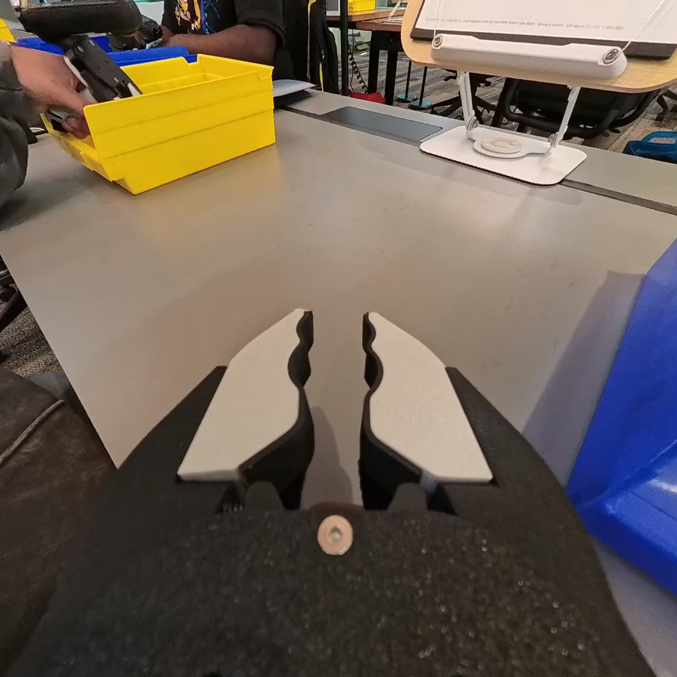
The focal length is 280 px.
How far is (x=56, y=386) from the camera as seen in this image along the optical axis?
305 millimetres

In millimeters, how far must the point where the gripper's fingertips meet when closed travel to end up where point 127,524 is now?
108

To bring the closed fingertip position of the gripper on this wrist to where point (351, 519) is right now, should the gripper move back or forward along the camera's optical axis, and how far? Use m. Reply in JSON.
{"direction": "back", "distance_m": 0.091}

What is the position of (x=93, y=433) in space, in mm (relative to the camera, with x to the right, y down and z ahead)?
(-210, 81, 243)

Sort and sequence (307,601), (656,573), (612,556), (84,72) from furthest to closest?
(84,72), (612,556), (656,573), (307,601)

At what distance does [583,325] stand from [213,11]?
142.2cm

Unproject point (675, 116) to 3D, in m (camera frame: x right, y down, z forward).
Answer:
(3.129, -2.059, 2.635)

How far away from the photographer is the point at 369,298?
10.49 inches

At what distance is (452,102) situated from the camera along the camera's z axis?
8.706 ft

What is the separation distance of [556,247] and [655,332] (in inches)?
6.89

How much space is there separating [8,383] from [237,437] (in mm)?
321

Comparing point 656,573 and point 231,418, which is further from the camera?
point 656,573

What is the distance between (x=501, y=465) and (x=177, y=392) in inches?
8.30

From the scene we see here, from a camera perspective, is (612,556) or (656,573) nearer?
(656,573)

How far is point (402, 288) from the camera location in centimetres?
27.4

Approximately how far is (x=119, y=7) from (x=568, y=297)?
0.593m

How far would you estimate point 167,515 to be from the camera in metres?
0.055

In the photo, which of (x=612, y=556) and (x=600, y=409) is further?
(x=600, y=409)

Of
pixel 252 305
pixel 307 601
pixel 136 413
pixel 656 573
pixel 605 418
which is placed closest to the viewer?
pixel 307 601

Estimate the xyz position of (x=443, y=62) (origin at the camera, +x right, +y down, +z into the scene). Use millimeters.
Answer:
(140, -366, 377)

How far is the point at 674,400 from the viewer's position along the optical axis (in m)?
0.111

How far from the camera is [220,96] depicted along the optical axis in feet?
1.342

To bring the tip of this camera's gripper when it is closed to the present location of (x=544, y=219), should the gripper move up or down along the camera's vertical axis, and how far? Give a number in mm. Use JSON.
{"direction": "up", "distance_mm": 134}

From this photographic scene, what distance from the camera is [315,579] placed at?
0.044 meters

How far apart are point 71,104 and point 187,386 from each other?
433 mm

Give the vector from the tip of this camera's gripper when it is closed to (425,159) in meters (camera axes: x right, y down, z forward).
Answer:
(0.144, -0.285, 0.325)

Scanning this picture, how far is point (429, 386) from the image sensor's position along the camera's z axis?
0.282 ft
